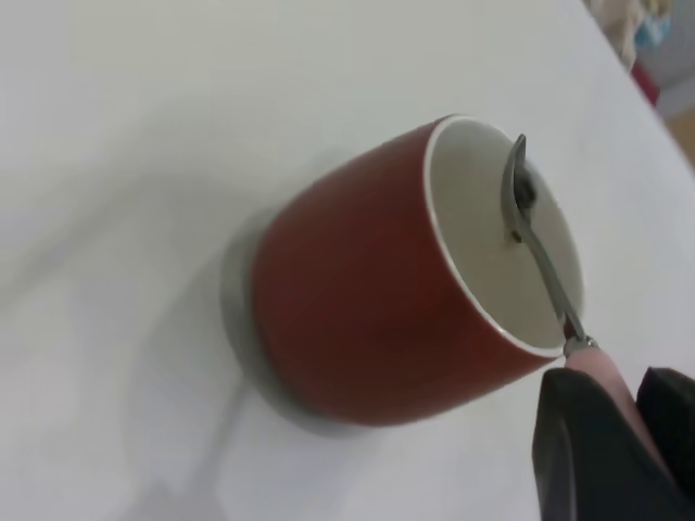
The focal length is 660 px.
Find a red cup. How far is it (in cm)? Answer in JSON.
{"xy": [402, 308], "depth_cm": 18.4}
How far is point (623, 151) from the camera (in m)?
0.572
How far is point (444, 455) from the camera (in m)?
0.273
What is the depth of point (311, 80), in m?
0.310
